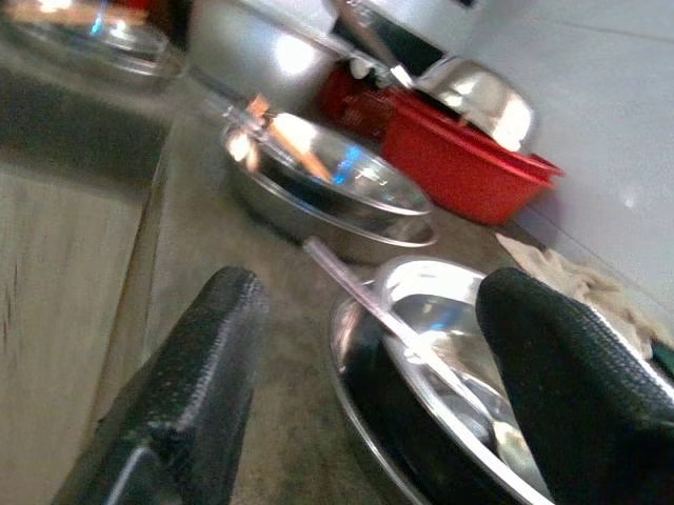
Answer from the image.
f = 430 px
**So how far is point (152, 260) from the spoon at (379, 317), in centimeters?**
Close to 12.4cm.

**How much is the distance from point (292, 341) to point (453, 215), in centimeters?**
Approximately 44.0cm.

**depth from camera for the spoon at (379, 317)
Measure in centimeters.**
It's 17.0cm away.

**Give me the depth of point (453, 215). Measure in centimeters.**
Maybe 59.6cm.

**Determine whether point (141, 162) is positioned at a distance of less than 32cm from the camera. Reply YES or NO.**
NO.

